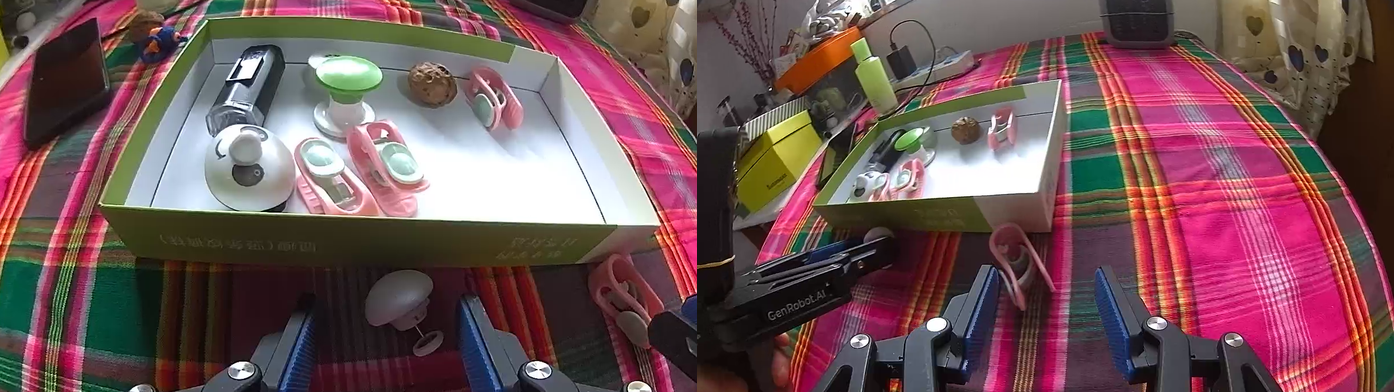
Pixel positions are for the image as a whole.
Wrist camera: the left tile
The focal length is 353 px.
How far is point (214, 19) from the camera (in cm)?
17.5
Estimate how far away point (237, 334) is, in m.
0.116
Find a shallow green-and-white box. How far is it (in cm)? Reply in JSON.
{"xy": [365, 245], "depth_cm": 12.2}
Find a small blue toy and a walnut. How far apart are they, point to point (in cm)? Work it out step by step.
Small blue toy: at (159, 41), depth ~ 19.1 cm
Walnut: at (432, 84), depth ~ 18.8 cm
Offset across the image ~ 19.4 cm
Depth offset = 19.1 - 18.8 = 0.3 cm
Straight-line distance = sqrt(offset across the image**2 + depth offset**2) = sqrt(19.4**2 + 0.3**2) = 19.4 cm
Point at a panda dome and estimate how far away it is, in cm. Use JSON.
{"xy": [248, 170], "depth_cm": 13.2}
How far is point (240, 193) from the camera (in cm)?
12.9
